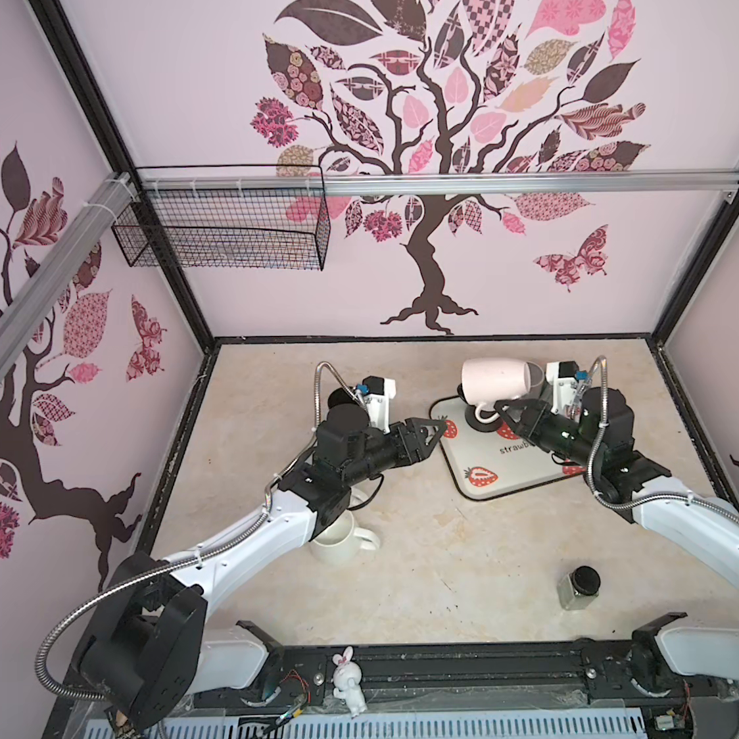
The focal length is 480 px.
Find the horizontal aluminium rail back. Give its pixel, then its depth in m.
(715, 183), 0.944 m
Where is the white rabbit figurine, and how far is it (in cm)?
(347, 674), 73.4 cm
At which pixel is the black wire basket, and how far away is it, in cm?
(290, 232), 83.0 cm
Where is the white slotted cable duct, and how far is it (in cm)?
(624, 720), 72.2 cm
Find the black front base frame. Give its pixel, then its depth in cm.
(579, 679), 76.0 cm
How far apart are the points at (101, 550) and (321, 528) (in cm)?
50.9
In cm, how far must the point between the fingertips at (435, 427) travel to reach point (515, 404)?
13.6
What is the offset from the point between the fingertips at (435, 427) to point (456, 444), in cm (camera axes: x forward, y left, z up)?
24.8, -5.7, -6.0
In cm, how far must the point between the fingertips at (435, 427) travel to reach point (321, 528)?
26.3
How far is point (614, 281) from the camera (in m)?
1.185
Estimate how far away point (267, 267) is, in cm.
89.7
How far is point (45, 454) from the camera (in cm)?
71.9
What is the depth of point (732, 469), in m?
1.029
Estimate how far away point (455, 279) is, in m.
1.167
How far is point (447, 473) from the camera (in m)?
0.979
